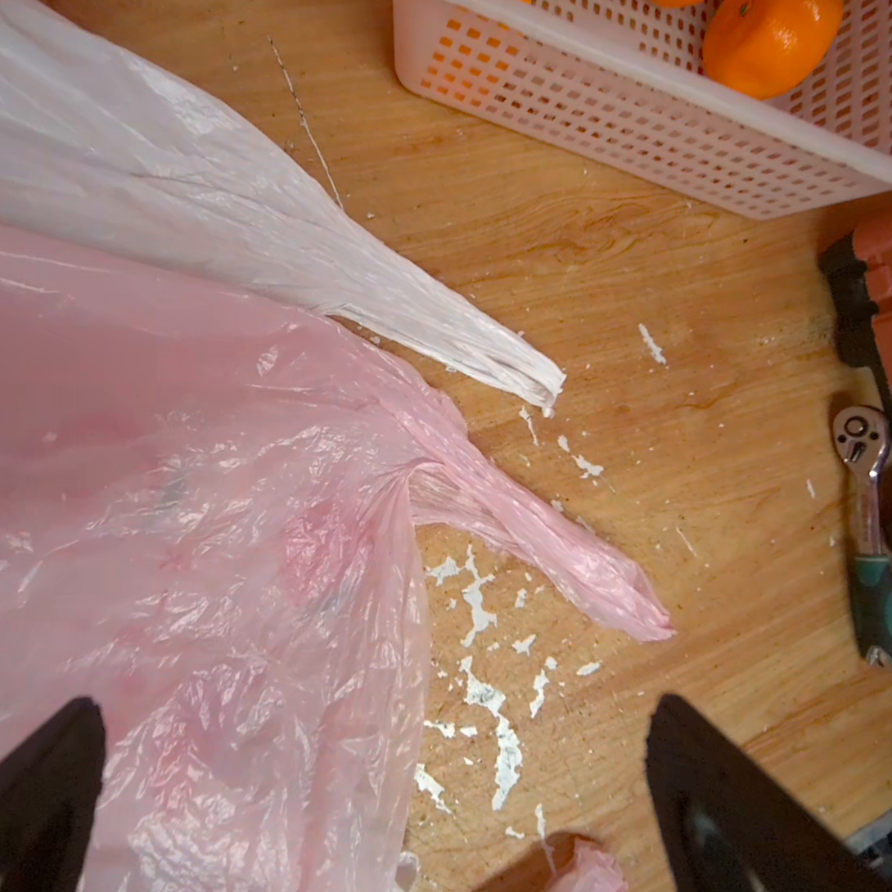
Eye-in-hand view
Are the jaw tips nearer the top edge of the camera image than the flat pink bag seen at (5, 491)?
no
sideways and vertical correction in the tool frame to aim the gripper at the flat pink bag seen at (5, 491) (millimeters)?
142 left and 32 down
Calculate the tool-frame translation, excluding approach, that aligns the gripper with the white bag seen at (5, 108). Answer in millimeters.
142 left and 91 up
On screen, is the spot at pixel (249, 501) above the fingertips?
yes
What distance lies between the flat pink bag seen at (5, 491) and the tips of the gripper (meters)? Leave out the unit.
0.184
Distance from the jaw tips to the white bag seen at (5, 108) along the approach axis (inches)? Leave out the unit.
6.9
